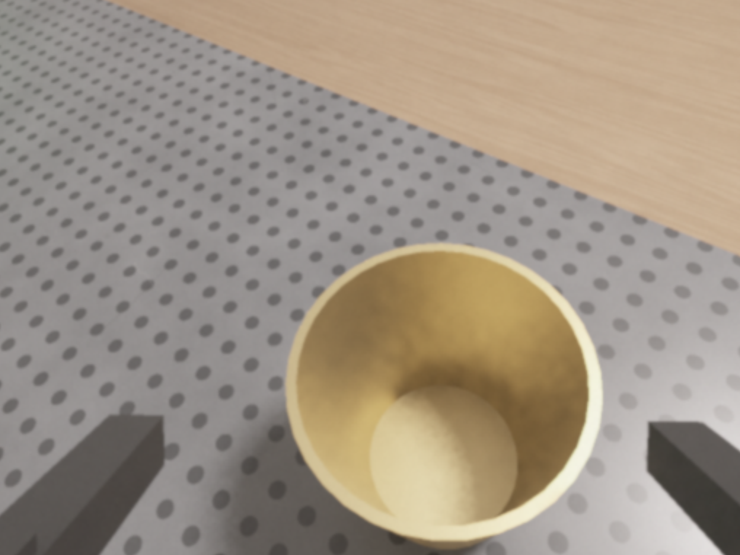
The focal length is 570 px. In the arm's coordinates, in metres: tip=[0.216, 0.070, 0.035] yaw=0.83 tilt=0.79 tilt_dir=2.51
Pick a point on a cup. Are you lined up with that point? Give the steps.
Cup: pixel (443, 392)
Going straight down, the gripper lands at: (421, 530)
Gap right in the image ≈ 0.010 m
Gap up in the image ≈ 0.058 m
Image right, in the arm's axes = (cos(yaw), sin(yaw)) = (cos(0.83), sin(0.83)) = (0.675, 0.738)
Image up, in the arm's axes = (-sin(yaw), cos(yaw)) = (-0.738, 0.675)
Move = gap right × image right + gap up × image up = 0.010 × (0.675, 0.738) + 0.058 × (-0.738, 0.675) = (-0.036, 0.047) m
Target = tip + move = (0.216, 0.070) + (-0.036, 0.047) = (0.180, 0.117) m
Length of the move = √((-0.036)² + 0.047²) = 0.059 m
Lined up (within 0.02 m)? 0.059 ≥ 0.02, so no
